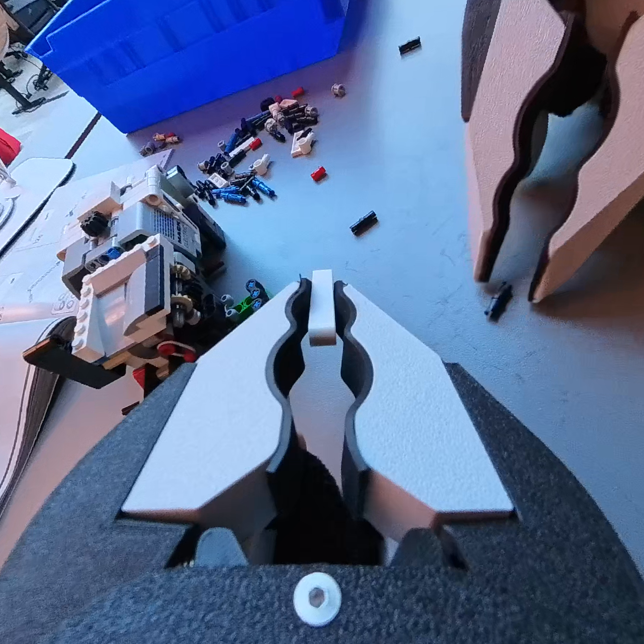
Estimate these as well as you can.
Between the point at x=497, y=39 and the point at x=87, y=177, which is at greater depth? Use a full sentence. Of the two, the point at x=497, y=39 and the point at x=87, y=177, the farther is the point at x=87, y=177.
how much further back is the point at x=416, y=302 compared to the point at x=309, y=554
Use mm. Use a full sentence. Along the viewing axis, the point at x=416, y=302 lies beyond the point at x=309, y=554 by 38 millimeters.
I want the depth gap: how far behind the point at x=440, y=417 is the point at x=321, y=303? Use mm. Use a full sentence. The point at x=321, y=303 is more remote from the camera than the point at x=440, y=417 by 51 millimeters.
Report the depth value at the point at x=552, y=334. Use mm. Use a full sentence. The point at x=552, y=334 is at a depth of 152 millimeters.
Find the distance between the point at x=309, y=554 and the point at x=321, y=303. Use mm. Use a full sentence. Measured in 3D, the distance from the point at x=309, y=554 to the point at x=321, y=303 is 97 millimeters.
